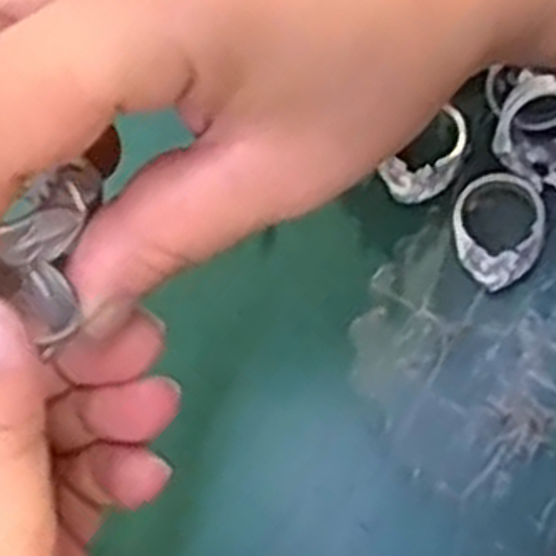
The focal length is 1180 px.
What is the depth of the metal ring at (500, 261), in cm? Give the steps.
Endpoints: (498, 171), (498, 293)
Actual span ≈ 3.3 cm
Span in pixels = 293 - 171 = 122 px
Distance = focal length × actual span / span in pixels = 1180 × 3.3 / 122 = 31.9 cm
